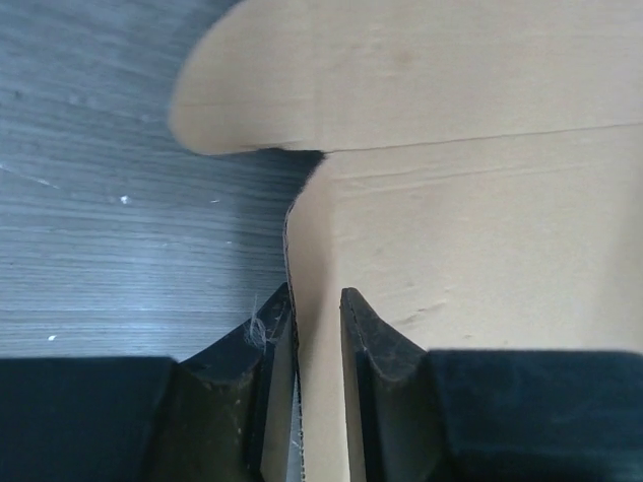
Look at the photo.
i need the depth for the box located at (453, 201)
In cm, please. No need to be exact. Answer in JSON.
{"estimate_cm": 20}

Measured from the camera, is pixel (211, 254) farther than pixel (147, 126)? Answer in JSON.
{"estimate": true}

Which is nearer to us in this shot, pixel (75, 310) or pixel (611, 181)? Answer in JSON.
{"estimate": "pixel (75, 310)"}

